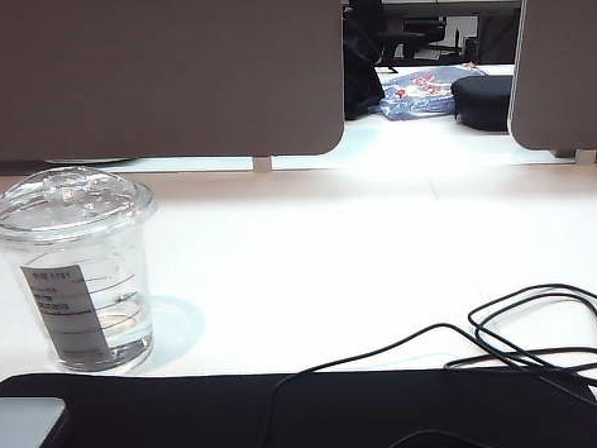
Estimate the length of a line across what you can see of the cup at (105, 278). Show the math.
Physical span ≈ 12.4 cm
Endpoints: (36, 173), (151, 346)
Apparent span = √((151 − 36)² + (346 − 173)²) = 208 px
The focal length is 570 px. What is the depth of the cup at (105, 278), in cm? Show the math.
Distance from the camera = focal length × physical span / apparent span = 570 × 12.4 / 208 = 34.0 cm
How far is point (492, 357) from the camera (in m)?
0.369
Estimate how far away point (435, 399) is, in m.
0.332
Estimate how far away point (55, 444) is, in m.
0.291
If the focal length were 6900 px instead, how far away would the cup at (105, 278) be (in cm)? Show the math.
Distance from the camera = focal length × physical span / apparent span = 6900 × 12.4 / 208 = 411.3 cm
